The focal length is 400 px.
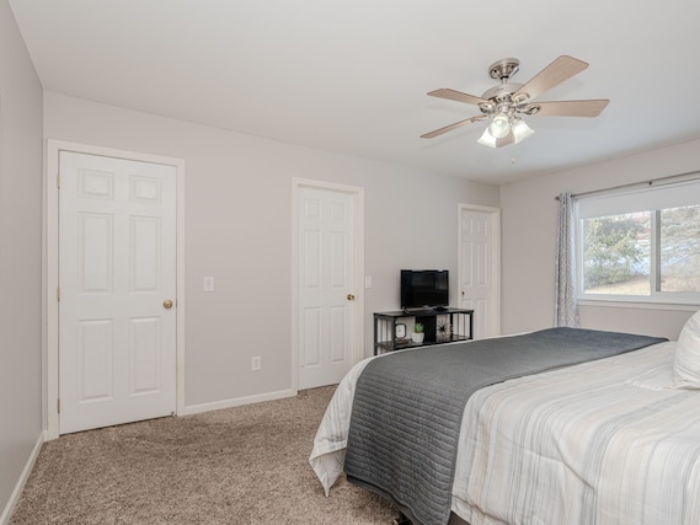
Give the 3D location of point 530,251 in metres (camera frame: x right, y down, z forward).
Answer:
(2.27, -0.14, 5.17)

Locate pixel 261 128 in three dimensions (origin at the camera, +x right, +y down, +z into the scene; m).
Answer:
(-0.76, -1.14, 3.41)

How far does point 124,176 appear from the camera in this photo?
9.75ft

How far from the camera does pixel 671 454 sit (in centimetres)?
106

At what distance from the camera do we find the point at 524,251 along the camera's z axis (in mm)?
5240

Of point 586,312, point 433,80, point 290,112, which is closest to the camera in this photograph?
point 433,80

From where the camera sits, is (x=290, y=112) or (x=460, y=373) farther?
(x=290, y=112)

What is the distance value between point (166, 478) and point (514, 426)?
1.87 metres

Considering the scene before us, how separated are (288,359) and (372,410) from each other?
6.65 ft

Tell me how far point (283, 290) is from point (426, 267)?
186 centimetres

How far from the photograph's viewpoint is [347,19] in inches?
77.6

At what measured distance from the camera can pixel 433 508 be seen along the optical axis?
1.46m

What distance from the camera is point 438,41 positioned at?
2166 millimetres

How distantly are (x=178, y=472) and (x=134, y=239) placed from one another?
1706mm

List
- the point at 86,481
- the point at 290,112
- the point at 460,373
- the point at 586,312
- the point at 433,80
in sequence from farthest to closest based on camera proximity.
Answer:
the point at 586,312, the point at 290,112, the point at 433,80, the point at 86,481, the point at 460,373

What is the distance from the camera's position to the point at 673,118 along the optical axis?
129 inches

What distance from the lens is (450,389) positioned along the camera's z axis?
62.4 inches

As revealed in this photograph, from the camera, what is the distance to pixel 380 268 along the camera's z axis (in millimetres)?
4373

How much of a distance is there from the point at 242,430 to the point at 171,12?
2590 mm

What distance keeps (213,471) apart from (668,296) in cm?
436

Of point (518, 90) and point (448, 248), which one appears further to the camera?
point (448, 248)

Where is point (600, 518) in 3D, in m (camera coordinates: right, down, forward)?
(0.66, 0.68, 1.10)

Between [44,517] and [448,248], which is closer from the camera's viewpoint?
[44,517]
